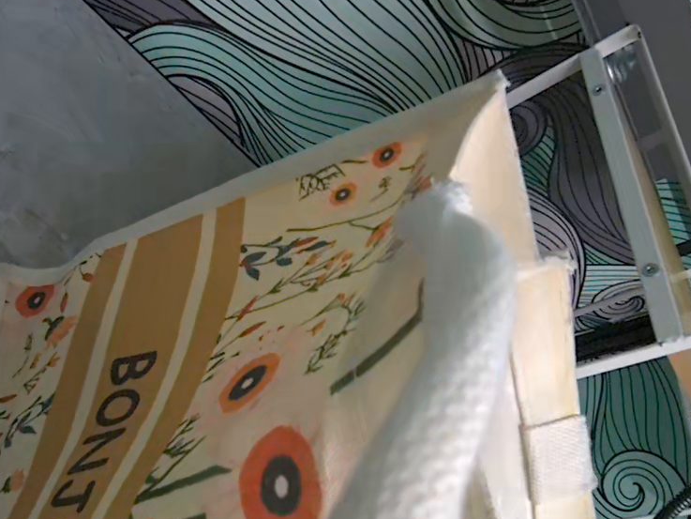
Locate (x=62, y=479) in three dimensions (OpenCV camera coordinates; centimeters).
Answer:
(-12.4, 9.0, 25.9)

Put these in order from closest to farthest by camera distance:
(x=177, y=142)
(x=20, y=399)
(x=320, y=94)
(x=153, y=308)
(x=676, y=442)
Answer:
(x=153, y=308) < (x=20, y=399) < (x=177, y=142) < (x=320, y=94) < (x=676, y=442)

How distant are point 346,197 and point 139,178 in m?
0.32

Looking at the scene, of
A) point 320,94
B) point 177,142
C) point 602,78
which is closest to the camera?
point 602,78

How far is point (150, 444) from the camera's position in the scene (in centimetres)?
23.7

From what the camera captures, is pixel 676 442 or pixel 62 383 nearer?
pixel 62 383

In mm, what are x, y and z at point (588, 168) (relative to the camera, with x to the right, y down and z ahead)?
(275, -92, 766)

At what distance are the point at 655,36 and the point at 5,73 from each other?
44.0cm

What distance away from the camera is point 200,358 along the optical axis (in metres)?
0.25

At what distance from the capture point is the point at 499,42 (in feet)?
2.10

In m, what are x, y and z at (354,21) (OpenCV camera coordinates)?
(0.005, -0.203, 0.616)

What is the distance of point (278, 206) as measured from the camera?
283 mm

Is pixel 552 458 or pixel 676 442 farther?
pixel 676 442

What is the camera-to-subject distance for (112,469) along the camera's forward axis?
241 millimetres

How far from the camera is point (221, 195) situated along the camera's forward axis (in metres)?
0.31

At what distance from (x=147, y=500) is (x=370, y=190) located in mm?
139

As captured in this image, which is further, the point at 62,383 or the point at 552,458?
the point at 552,458

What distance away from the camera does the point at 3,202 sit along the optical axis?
406 millimetres

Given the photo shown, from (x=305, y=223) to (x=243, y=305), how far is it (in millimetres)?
42

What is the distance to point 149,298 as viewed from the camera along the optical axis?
0.30m

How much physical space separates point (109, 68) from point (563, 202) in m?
0.55

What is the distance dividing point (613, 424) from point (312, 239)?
2.749 ft

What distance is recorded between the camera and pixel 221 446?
212 millimetres
